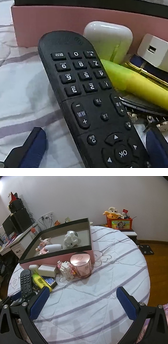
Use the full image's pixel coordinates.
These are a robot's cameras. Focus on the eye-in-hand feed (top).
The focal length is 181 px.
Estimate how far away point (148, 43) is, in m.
0.156
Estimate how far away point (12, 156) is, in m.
0.079
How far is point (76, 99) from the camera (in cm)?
10.6
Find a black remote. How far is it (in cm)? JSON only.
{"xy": [98, 125], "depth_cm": 10.2}
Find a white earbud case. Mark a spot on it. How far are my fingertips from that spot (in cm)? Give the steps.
Where the fingertips would meet: pixel (93, 131), depth ~ 13.1 cm
White earbud case: pixel (108, 39), depth ~ 14.4 cm
Ahead = object depth - fingertip depth = 14.4 - 13.1 = 1.3 cm
Right of the fingertips ~ 1.2 cm
Down from the fingertips ~ -7.1 cm
Straight-line distance = sqrt(ahead**2 + right**2 + down**2) = sqrt(1.3**2 + 1.2**2 + (-7.1)**2) = 7.3 cm
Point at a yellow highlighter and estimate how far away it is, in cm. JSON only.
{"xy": [157, 93], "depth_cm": 12.8}
